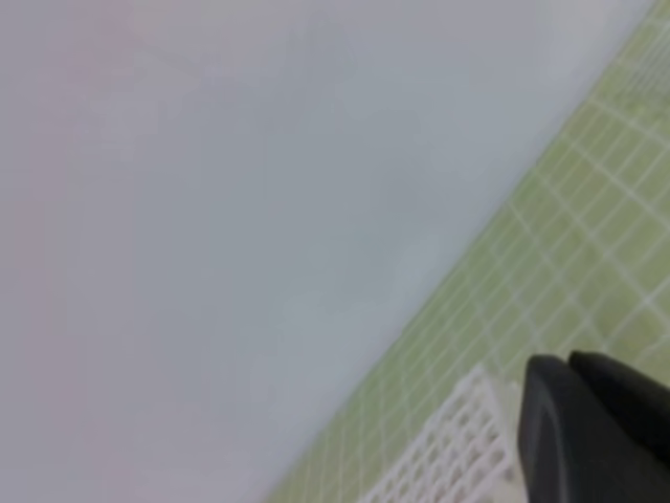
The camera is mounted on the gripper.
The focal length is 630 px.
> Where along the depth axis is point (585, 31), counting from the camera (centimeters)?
71.0
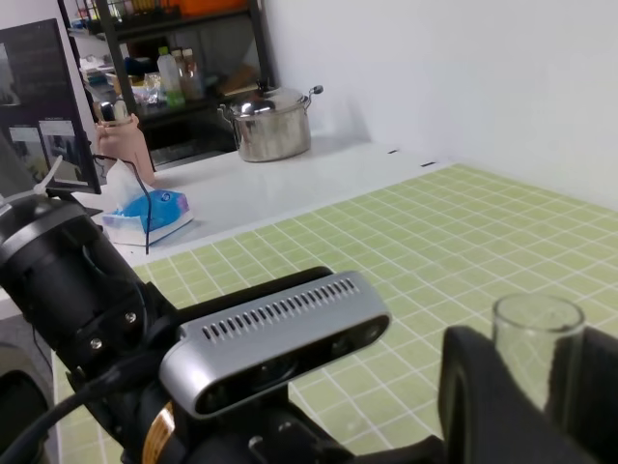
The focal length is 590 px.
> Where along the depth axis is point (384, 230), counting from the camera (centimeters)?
94.6
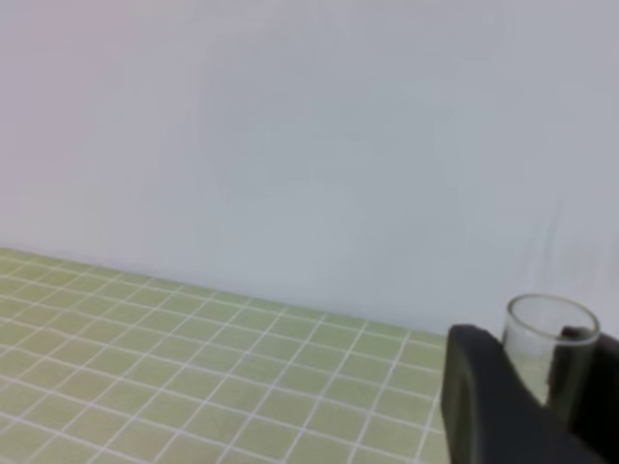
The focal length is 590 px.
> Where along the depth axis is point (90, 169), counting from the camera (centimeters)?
71.5
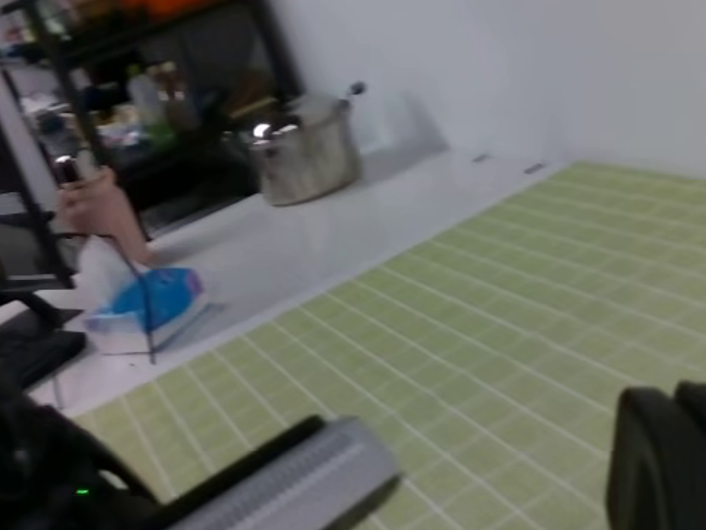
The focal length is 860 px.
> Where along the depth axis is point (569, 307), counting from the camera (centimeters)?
83.4
